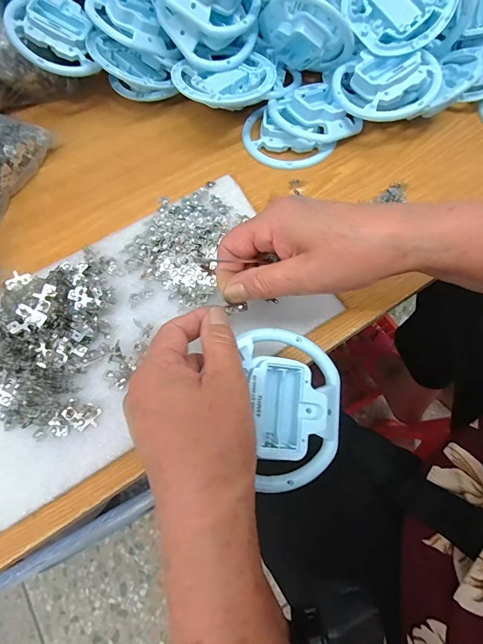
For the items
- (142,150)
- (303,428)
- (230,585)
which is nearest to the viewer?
(230,585)

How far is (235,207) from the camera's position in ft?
1.142

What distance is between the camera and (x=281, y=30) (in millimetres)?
352

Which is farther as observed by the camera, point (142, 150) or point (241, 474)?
point (142, 150)

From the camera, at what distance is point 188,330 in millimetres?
239

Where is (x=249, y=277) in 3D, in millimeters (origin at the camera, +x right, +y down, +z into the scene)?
(5, -31, 241)

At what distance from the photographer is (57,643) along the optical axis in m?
0.883

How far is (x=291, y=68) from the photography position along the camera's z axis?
0.403 m

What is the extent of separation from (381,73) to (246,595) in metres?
0.440

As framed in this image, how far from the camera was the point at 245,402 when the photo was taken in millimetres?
199

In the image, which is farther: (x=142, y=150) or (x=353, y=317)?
(x=142, y=150)

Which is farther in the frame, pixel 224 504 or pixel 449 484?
pixel 449 484

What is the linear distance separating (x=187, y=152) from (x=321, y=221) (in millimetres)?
249

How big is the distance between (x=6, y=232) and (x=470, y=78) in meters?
0.495

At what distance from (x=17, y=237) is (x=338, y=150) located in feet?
1.167

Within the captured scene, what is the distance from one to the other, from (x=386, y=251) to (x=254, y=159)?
234 mm

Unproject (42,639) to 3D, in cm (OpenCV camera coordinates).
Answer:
(-48.2, 76.6, 88.7)

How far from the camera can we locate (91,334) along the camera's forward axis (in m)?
0.296

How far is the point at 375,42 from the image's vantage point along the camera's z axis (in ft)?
1.161

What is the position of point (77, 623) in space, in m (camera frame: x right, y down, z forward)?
(-0.401, 0.731, 0.891)

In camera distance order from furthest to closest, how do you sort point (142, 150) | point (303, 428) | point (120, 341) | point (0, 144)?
point (142, 150)
point (0, 144)
point (120, 341)
point (303, 428)

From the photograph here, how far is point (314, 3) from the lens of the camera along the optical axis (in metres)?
0.321

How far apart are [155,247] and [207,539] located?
24.6cm
